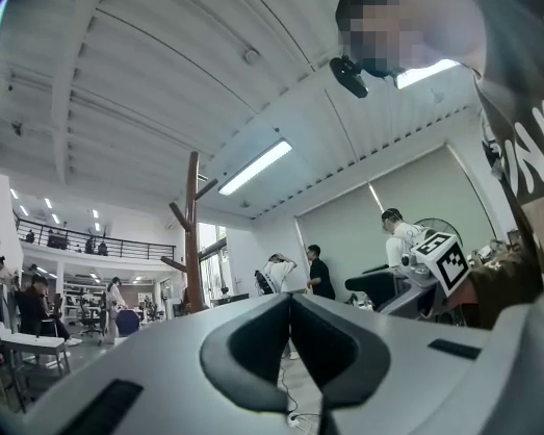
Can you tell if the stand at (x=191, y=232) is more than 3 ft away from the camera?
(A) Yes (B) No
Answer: B
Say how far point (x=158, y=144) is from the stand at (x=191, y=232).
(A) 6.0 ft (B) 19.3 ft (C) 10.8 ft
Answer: A
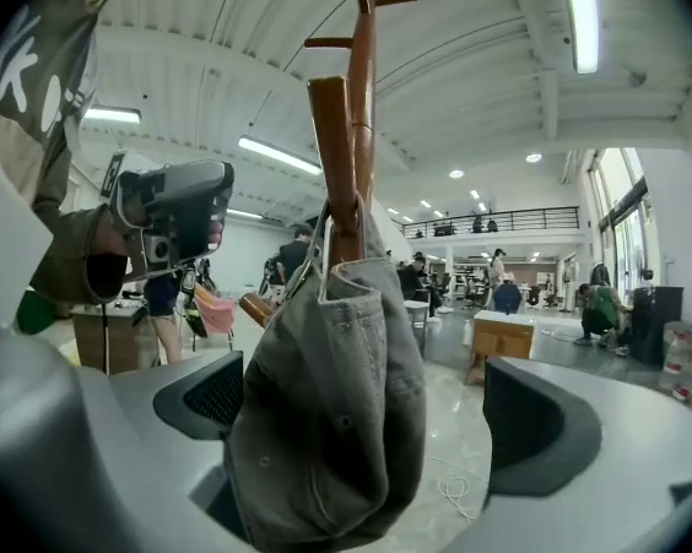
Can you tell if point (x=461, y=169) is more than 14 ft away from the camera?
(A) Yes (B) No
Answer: B
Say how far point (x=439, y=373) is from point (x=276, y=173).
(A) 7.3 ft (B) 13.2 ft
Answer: B
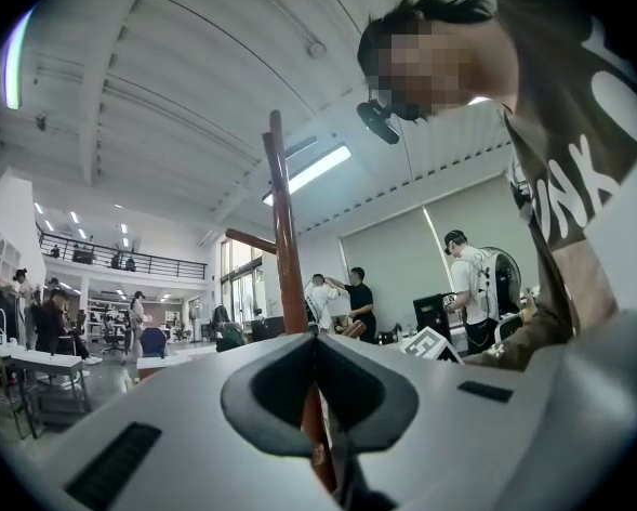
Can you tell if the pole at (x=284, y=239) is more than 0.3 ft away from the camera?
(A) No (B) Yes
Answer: B
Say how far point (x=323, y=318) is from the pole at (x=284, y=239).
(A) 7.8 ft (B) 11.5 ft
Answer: A
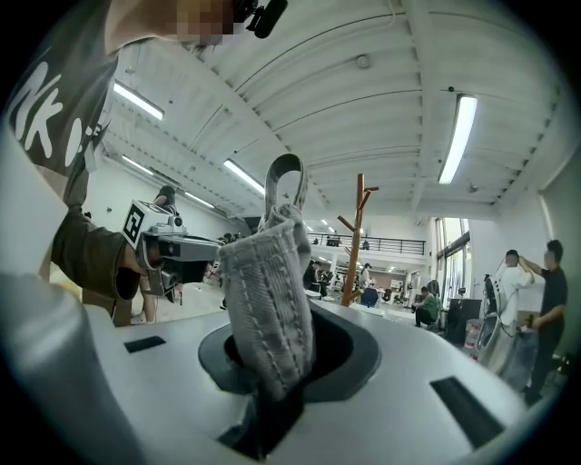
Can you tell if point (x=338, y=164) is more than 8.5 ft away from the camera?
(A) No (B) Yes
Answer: A
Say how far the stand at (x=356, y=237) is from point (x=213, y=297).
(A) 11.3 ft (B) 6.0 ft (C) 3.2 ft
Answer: A
